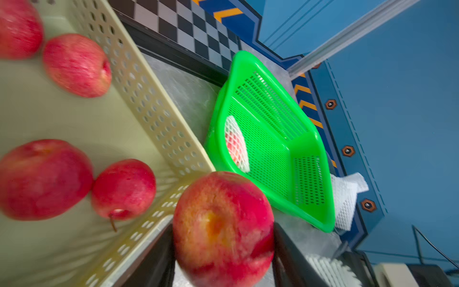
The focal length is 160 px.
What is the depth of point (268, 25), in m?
0.55
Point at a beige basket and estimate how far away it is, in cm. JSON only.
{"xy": [66, 250], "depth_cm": 15.8}
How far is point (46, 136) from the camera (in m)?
0.17
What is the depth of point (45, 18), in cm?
20.0
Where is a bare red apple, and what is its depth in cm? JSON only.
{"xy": [75, 60], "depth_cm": 16.4}
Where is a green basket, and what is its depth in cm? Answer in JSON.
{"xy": [289, 171], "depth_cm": 48.7}
